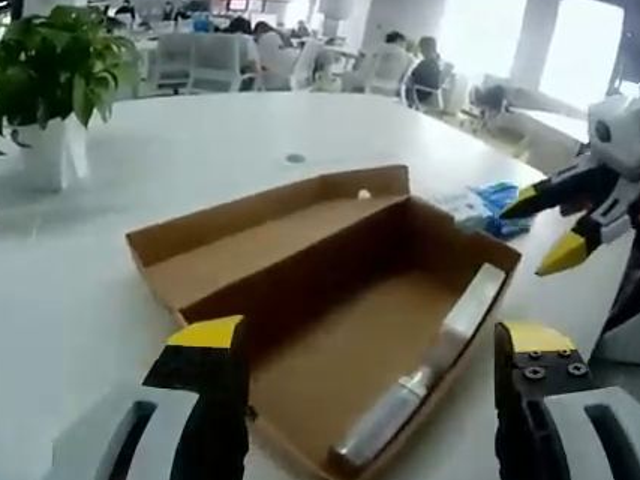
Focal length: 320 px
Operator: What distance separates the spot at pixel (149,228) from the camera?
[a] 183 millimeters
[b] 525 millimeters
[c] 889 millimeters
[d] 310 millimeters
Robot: d
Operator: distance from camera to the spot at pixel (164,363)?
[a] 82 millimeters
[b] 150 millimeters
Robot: a
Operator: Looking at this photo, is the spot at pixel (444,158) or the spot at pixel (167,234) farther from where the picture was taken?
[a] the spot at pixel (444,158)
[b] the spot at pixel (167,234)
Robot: a
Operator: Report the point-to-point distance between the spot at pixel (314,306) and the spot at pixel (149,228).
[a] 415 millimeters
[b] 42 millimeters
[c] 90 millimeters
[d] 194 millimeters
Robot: d
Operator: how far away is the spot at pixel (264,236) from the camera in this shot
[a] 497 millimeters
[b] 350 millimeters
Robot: b
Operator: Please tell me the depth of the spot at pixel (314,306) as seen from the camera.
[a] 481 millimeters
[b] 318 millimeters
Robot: b
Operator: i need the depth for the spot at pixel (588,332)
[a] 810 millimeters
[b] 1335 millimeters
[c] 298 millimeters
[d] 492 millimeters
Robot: c
